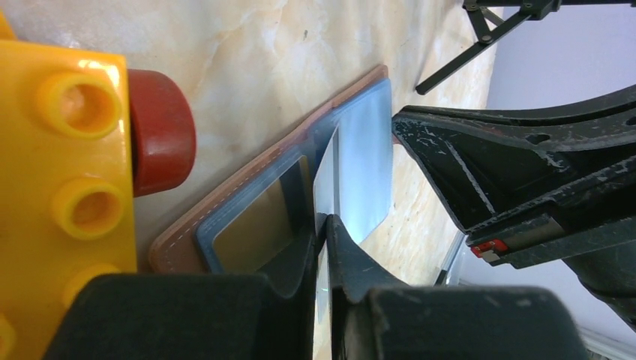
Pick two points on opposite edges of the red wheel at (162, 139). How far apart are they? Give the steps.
Physical size ~ 2.4 cm
Opposite edges: (160, 73), (165, 189)
Size in pixels = sqrt((165 - 160)**2 + (189 - 73)**2) = 116 px
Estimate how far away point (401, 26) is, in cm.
19.9
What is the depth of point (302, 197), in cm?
14.6
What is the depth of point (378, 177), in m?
0.208
